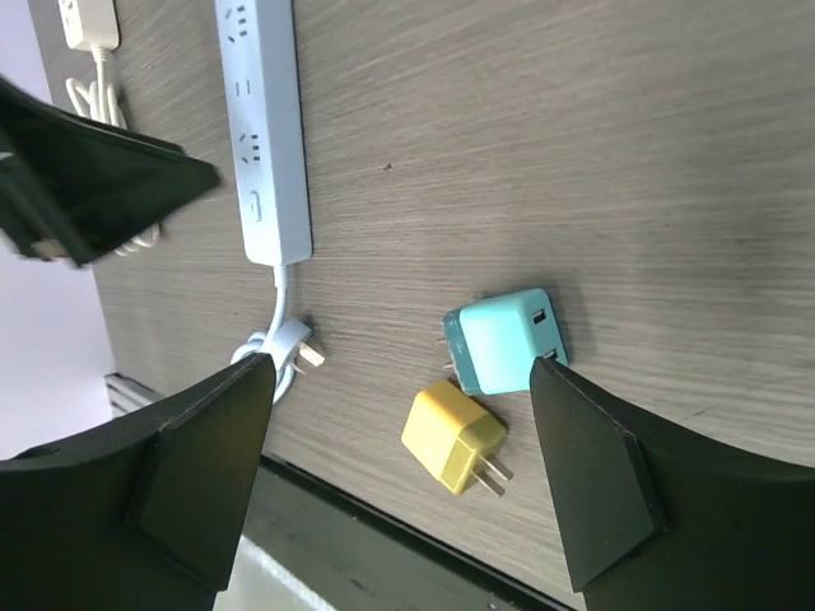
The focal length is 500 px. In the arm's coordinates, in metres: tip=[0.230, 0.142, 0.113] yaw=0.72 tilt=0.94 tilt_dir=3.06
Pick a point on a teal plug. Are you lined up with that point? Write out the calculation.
Teal plug: at (497, 336)
Going straight down, the gripper lands at: (535, 314)
Offset right in the image ≈ -0.014 m
Offset up in the image ≈ -0.012 m
Image right, in the arm's axes = (cos(yaw), sin(yaw)) = (cos(0.72), sin(0.72)) = (0.752, 0.659)
Image up, in the arm's axes = (-sin(yaw), cos(yaw)) = (-0.659, 0.752)
Move = offset right · image right + offset up · image up = -0.014 · (0.752, 0.659) + (-0.012) · (-0.659, 0.752) = (-0.003, -0.018) m
Target = tip + move = (0.230, 0.142) + (-0.003, -0.018) = (0.227, 0.124) m
Length of the move = √((-0.003)² + (-0.018)²) = 0.018 m
Lined up (within 0.02 m)? 0.018 < 0.02, so yes
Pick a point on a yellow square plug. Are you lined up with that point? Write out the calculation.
Yellow square plug: at (451, 433)
Going straight down, the gripper lands at: (535, 314)
Offset right in the image ≈ -0.039 m
Offset up in the image ≈ -0.068 m
Image right, in the arm's axes = (cos(yaw), sin(yaw)) = (cos(0.72), sin(0.72)) = (0.752, 0.659)
Image up, in the arm's axes = (-sin(yaw), cos(yaw)) = (-0.659, 0.752)
Move = offset right · image right + offset up · image up = -0.039 · (0.752, 0.659) + (-0.068) · (-0.659, 0.752) = (0.015, -0.077) m
Target = tip + move = (0.230, 0.142) + (0.015, -0.077) = (0.245, 0.065) m
Length of the move = √(0.015² + (-0.077)²) = 0.078 m
Lined up (within 0.02 m)? 0.078 ≥ 0.02, so no
